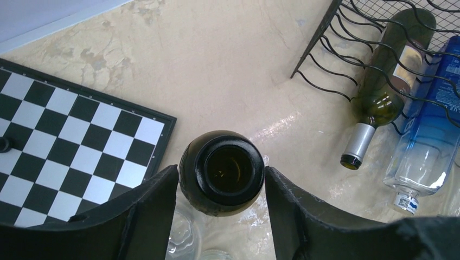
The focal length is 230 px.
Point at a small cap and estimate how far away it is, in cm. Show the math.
Position in the image: (350, 162)
Endpoints: (341, 157), (359, 166)
Span in the image = √((359 − 341)² + (166 − 157)²) = 20 px
True span ≈ 2.8 cm
Depth = focal length × true span ÷ span in the image = 230 × 2.8 ÷ 20 = 32.2 cm
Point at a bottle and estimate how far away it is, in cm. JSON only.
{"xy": [377, 103], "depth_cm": 34.9}
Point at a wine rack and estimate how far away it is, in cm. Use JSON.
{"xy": [366, 14], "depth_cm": 46.0}
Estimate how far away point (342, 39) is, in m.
0.45
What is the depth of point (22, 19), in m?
0.38
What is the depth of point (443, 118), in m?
0.35
